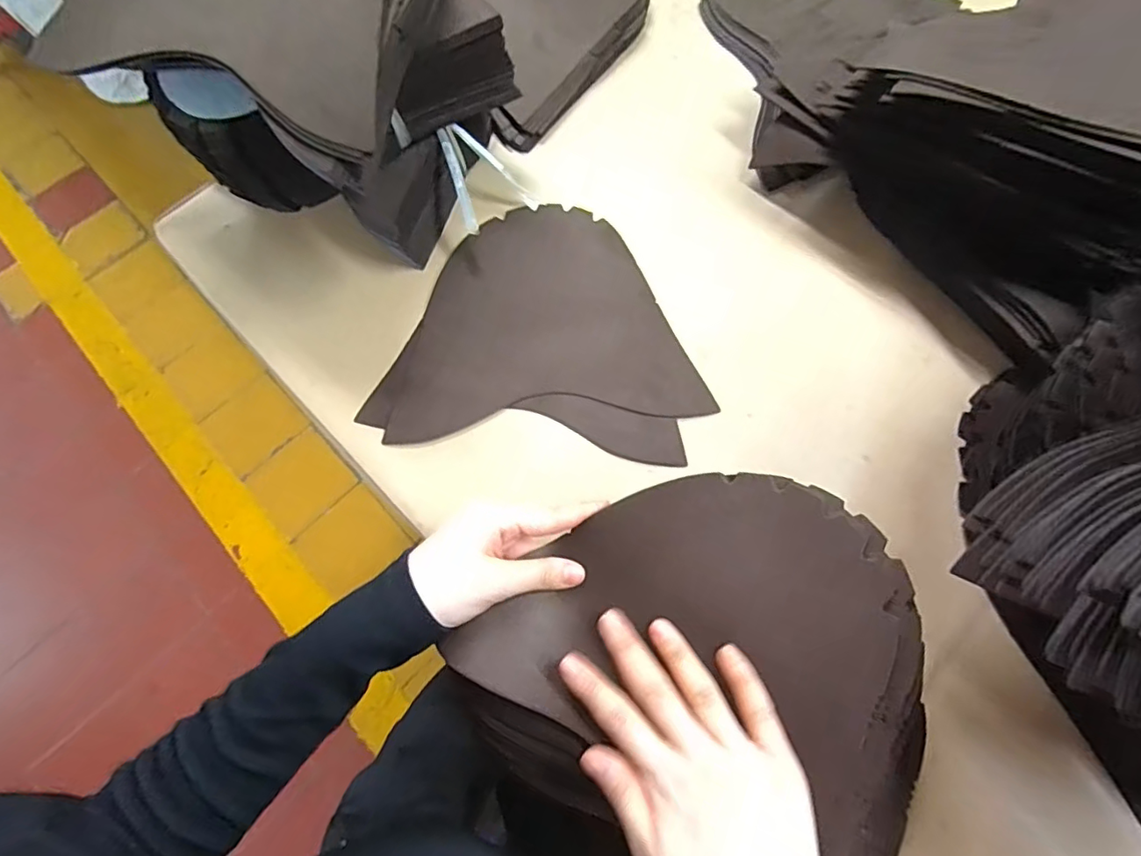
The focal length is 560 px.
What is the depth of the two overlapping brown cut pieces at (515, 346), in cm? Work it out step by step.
Endpoints: (360, 410), (719, 410)
Real span ≈ 31.2 cm
Span in the image = 719 - 360 = 359 px
Depth = focal length × real span / span in the image = 560 × 31.2 / 359 = 48.7 cm
